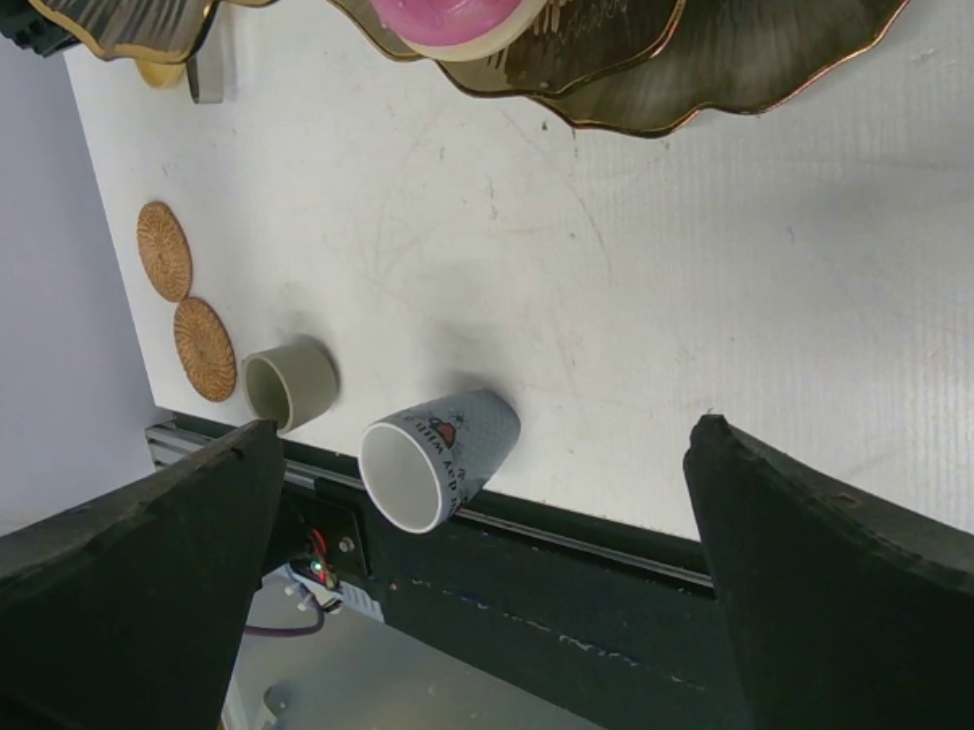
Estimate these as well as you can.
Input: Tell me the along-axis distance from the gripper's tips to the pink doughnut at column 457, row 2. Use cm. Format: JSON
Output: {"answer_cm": 13.0}
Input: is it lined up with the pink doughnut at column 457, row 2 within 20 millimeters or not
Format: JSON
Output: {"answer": false}
